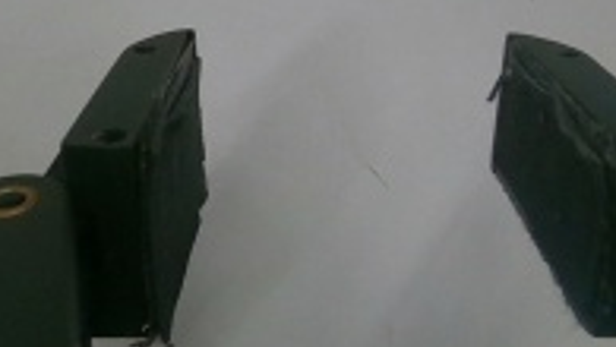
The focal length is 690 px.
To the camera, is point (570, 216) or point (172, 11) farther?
point (172, 11)

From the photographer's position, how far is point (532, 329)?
0.141 meters

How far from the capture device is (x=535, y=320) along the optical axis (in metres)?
0.142

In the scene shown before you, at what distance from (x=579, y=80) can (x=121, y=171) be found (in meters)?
0.058

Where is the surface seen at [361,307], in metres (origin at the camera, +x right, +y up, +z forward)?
(0.010, -0.025, 0.136)

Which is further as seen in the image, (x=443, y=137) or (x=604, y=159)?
(x=443, y=137)

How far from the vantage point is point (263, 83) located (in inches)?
5.75

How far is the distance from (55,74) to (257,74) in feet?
0.136

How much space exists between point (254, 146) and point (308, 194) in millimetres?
15

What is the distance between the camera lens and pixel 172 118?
0.086 meters

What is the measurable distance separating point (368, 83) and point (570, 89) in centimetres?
6.9

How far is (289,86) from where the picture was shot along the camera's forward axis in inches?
5.78

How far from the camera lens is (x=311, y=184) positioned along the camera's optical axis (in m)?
0.141

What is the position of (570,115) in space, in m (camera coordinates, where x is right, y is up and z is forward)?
(0.032, 0.007, 0.084)

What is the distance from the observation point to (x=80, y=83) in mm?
138

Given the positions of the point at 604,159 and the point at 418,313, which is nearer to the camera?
the point at 604,159

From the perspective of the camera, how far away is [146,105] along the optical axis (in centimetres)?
8.0

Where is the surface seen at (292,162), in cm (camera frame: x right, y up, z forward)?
(-0.3, 0.3, 14.2)

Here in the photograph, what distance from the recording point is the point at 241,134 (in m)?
0.142

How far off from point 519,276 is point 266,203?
0.054m

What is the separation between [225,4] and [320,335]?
0.240 feet
